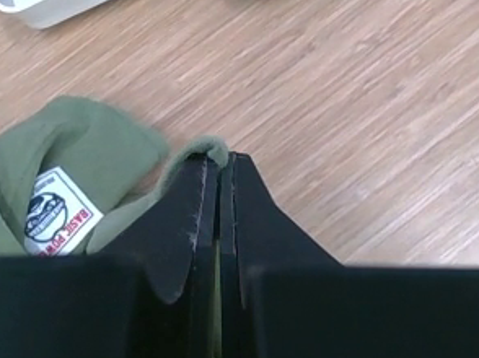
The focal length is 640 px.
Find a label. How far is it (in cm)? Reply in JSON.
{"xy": [59, 210], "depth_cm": 34.0}
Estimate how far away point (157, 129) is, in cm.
37.4
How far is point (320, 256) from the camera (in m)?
0.087
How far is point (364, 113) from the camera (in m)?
0.358
